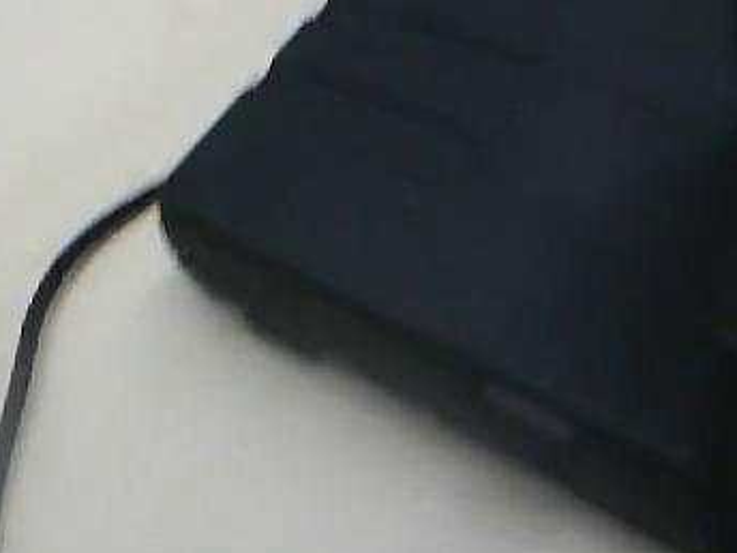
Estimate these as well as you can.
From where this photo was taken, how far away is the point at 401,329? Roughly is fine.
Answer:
297mm.
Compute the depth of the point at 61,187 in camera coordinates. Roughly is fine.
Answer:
412mm.
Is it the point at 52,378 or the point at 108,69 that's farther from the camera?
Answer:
The point at 108,69.
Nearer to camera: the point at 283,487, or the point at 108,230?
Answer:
The point at 283,487.
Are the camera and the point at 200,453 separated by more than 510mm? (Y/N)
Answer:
N.
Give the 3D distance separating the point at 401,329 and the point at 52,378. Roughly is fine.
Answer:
139mm.
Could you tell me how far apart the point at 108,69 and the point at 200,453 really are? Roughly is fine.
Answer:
188mm.
